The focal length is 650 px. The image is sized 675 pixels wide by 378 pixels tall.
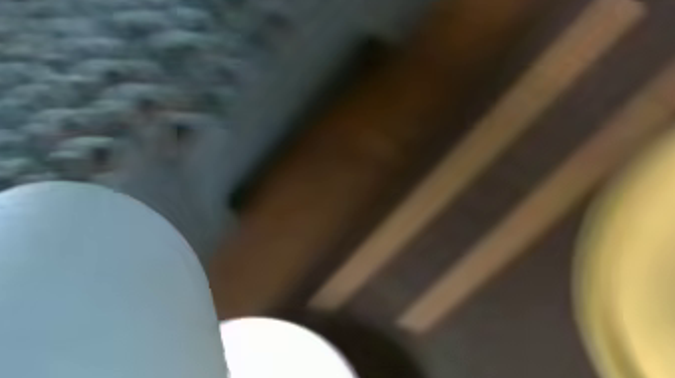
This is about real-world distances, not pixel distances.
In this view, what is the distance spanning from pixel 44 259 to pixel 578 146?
0.318 metres

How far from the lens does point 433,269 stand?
0.355 metres

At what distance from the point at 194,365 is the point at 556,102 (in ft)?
1.065

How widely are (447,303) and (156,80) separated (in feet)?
0.911

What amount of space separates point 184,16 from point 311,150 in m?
0.173

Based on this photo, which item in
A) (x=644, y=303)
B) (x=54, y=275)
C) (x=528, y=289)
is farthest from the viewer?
(x=528, y=289)

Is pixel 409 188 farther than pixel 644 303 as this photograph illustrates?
Yes

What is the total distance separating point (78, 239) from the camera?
101 mm

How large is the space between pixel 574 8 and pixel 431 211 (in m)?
0.143

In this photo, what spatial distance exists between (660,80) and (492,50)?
0.089m

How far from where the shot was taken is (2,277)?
0.082 metres

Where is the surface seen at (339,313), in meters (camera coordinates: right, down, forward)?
(0.000, 0.069, 0.361)

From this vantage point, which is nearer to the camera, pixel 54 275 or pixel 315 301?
pixel 54 275

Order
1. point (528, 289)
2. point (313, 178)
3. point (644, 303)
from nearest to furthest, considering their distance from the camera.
1. point (644, 303)
2. point (528, 289)
3. point (313, 178)

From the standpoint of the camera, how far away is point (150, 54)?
0.499 metres

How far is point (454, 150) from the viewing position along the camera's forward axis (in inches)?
15.10

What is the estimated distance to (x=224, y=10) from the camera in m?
0.487

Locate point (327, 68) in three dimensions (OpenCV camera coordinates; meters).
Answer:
(-0.008, -0.074, 0.409)

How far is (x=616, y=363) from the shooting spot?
0.293 m

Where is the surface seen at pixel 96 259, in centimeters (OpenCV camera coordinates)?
(-3.8, 1.1, 9.7)

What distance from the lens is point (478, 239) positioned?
1.163ft

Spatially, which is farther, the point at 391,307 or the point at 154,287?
the point at 391,307

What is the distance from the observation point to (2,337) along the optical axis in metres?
0.069
